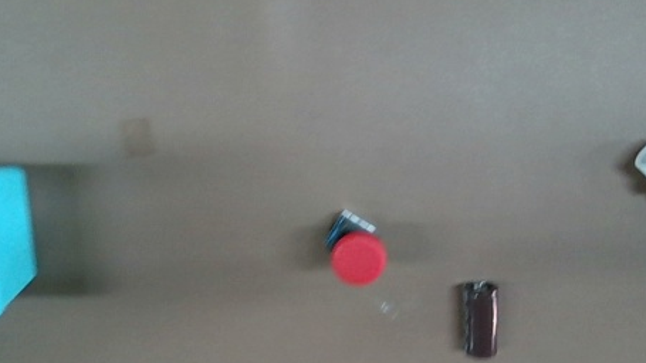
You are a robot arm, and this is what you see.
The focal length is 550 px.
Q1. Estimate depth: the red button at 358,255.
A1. The depth is 386 millimetres.

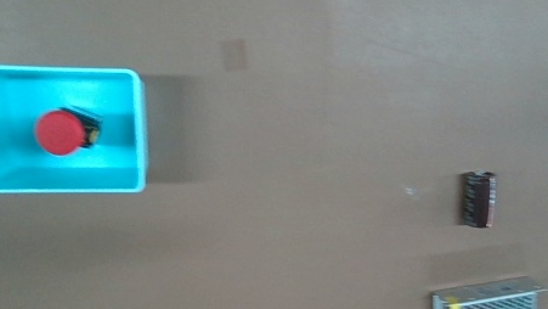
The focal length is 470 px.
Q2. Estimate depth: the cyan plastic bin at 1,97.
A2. The depth is 440 millimetres.

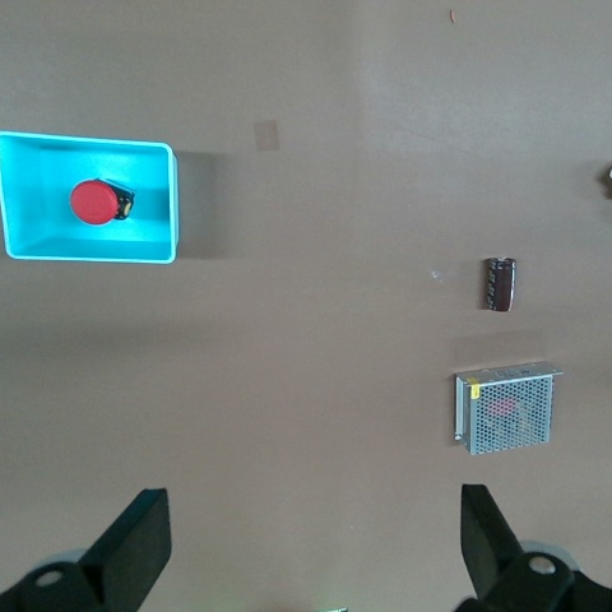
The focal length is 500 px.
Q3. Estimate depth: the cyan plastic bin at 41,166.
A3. The depth is 481 millimetres.

